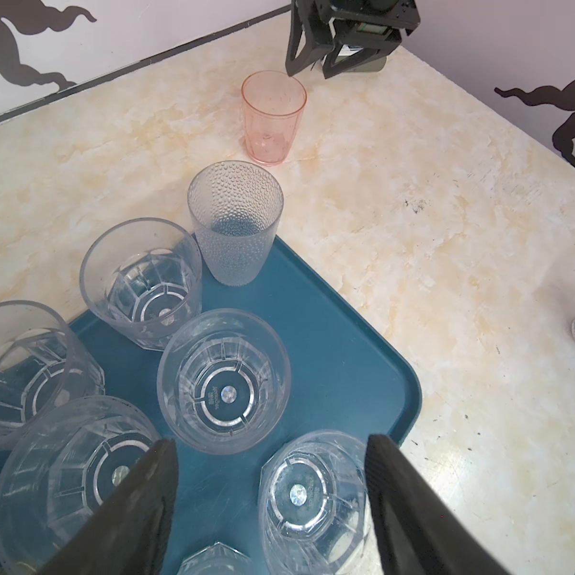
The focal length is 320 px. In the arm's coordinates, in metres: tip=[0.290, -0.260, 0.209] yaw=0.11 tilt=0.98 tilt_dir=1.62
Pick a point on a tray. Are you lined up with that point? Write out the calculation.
Tray: at (355, 392)
Where the gripper would land if it went straight down: (245, 465)
Gap right in the image ~ 0.100 m
Gap up in the image ~ 0.054 m
Image right, in the arm's axes = (cos(yaw), sin(yaw)) = (cos(0.11), sin(0.11)) = (0.994, 0.110)
Image up, in the arm's axes = (-sin(yaw), cos(yaw)) = (-0.110, 0.994)
Move = gap right * image right + gap up * image up = 0.100 * (0.994, 0.110) + 0.054 * (-0.110, 0.994) = (0.093, 0.065) m
Target = tip + move = (0.290, -0.260) + (0.093, 0.065) = (0.383, -0.195) m
Distance to move = sqrt(0.093**2 + 0.065**2) = 0.113 m
Lined up (within 0.02 m)? 0.113 >= 0.02, so no
